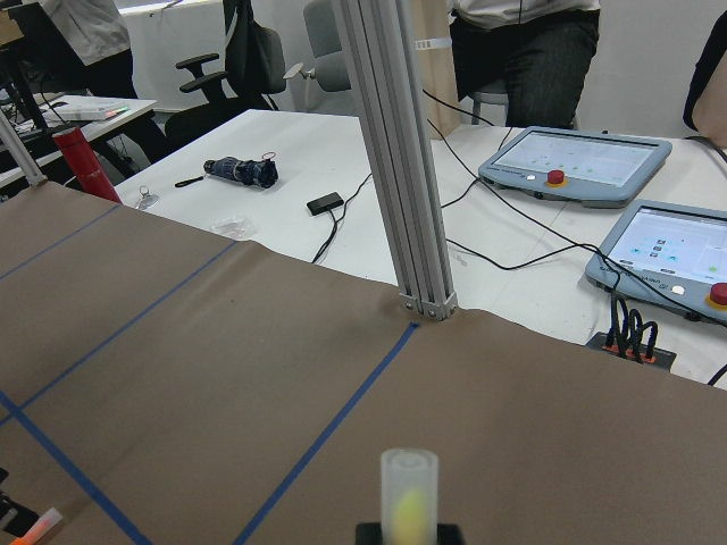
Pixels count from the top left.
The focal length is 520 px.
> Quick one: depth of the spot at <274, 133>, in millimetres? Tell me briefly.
About 1561 mm.
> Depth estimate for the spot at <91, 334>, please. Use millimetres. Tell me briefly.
Close to 777 mm.
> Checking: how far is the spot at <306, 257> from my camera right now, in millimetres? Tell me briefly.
1004 mm.
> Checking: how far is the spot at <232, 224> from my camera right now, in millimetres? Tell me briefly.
That's 1172 mm.
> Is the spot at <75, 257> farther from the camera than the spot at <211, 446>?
yes
